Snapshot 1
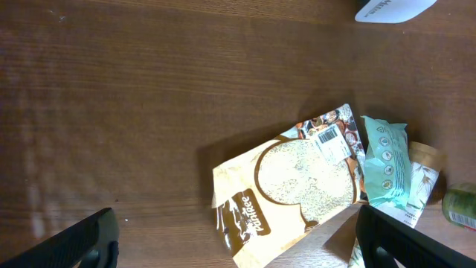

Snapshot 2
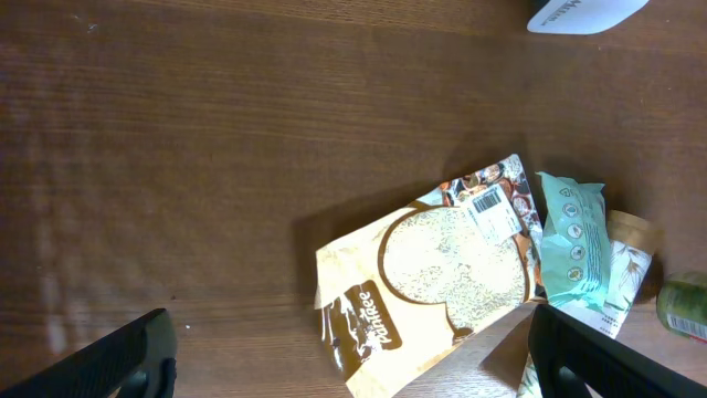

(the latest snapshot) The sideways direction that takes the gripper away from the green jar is left.
